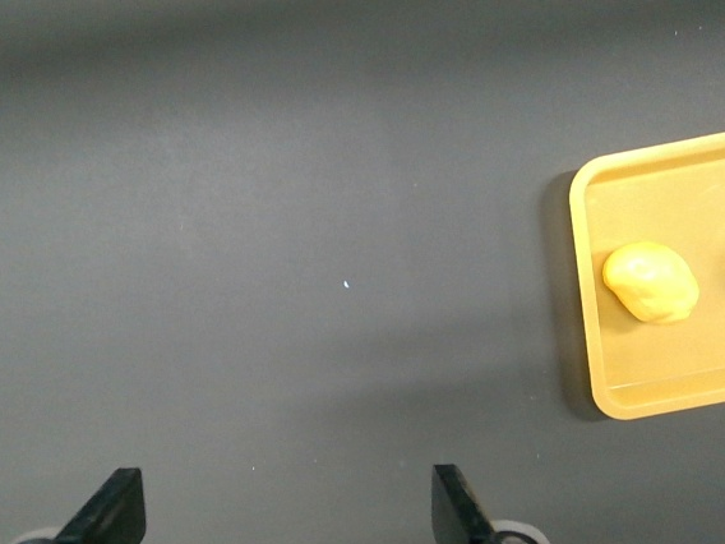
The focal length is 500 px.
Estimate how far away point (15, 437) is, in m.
0.521
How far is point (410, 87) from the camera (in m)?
0.477
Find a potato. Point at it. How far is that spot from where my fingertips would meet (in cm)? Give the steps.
Where the fingertips would meet: at (289, 499), depth ≈ 16.4 cm
Potato: at (649, 282), depth ≈ 46.0 cm
Ahead = object depth - fingertip depth = 46.0 - 16.4 = 29.6 cm
Right of the fingertips ≈ 31.8 cm
Down from the fingertips ≈ -9.0 cm
Distance = √(ahead² + right² + down²) = √(29.6² + 31.8² + (-9.0)²) = 44.4 cm
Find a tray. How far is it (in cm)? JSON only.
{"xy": [591, 321], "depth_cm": 48.4}
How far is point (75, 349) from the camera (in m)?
0.509
